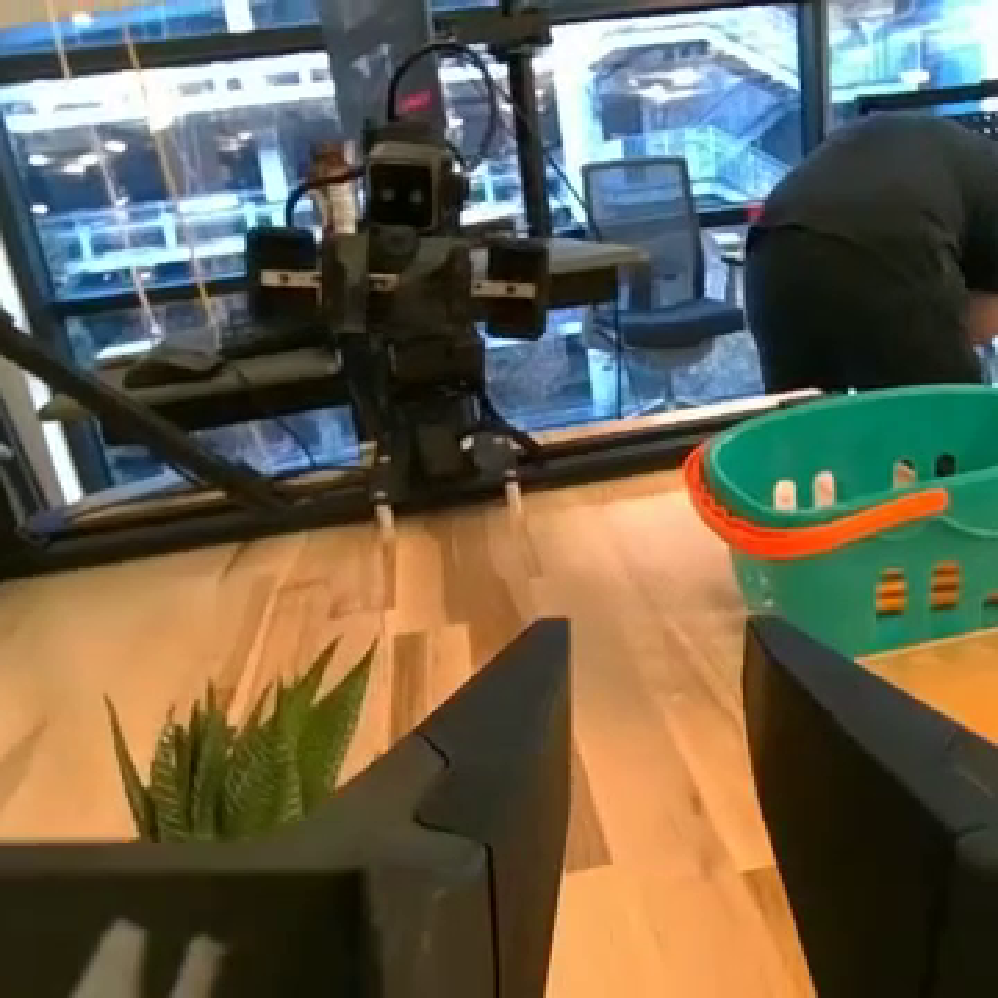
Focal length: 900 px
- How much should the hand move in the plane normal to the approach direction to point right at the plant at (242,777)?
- Left: 10.3 cm; down: 9.9 cm
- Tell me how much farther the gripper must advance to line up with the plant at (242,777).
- 10.4 cm
